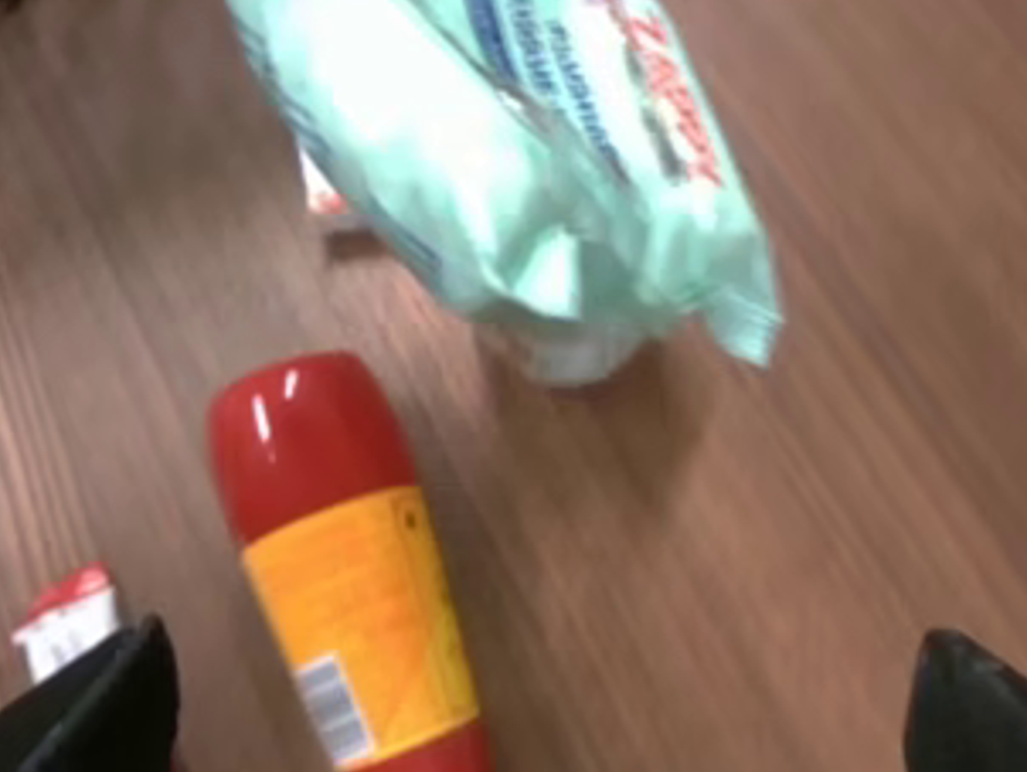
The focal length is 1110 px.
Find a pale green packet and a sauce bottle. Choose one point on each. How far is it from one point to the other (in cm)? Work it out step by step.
Pale green packet: at (470, 66), depth: about 15.7 cm
Sauce bottle: at (314, 467), depth: about 32.6 cm
Gap across the image: about 10.3 cm
Depth gap = 32.6 - 15.7 = 16.9 cm
Total distance = sqrt(gap across the image^2 + depth gap^2) = sqrt(10.3^2 + 16.9^2) = 19.8 cm
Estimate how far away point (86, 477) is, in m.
0.383
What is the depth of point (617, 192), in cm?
16.6
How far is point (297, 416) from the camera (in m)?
0.332
